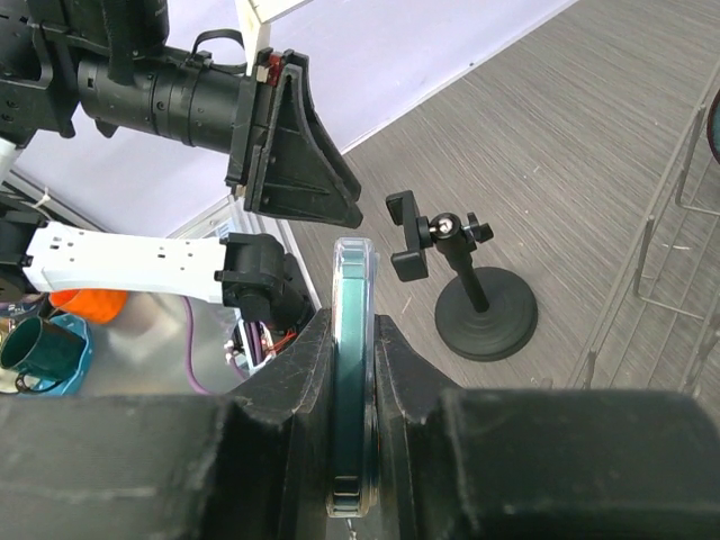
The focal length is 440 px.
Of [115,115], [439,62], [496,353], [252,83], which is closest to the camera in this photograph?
[252,83]

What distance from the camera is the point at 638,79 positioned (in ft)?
1.867

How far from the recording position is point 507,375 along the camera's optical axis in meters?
0.453

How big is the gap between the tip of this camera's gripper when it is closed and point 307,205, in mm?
186

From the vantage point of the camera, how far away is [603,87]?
58.6 centimetres

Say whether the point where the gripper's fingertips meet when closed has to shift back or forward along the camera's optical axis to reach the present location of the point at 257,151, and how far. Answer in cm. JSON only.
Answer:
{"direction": "forward", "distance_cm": 13.7}

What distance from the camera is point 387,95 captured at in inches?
30.35

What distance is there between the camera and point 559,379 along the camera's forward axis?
43.1cm

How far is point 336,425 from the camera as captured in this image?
0.105 m

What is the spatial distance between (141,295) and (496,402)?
0.838 m

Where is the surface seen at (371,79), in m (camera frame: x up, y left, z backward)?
(0.320, -0.017, -0.740)

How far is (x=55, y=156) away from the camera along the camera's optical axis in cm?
64.9

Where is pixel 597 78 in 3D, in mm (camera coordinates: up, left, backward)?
(262, -324, -597)

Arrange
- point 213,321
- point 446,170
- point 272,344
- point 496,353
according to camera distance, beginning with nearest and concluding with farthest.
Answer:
point 496,353, point 272,344, point 446,170, point 213,321

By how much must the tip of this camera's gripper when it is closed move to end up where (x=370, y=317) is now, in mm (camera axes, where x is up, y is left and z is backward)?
(6, -5, 38)

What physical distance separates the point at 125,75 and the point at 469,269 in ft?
0.997

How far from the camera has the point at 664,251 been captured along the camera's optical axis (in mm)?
450

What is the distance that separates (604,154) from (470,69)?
0.284m

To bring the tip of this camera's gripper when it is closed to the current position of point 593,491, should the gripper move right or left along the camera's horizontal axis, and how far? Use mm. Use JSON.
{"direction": "right", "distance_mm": 18}

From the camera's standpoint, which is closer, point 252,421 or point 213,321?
point 252,421

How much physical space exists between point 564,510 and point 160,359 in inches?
28.68

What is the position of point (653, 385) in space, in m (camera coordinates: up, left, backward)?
(-0.106, -0.266, -0.397)

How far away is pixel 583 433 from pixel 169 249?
49.6cm

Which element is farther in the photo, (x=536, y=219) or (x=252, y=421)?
(x=536, y=219)

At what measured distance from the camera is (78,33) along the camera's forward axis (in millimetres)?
256

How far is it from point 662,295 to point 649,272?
1.06 inches
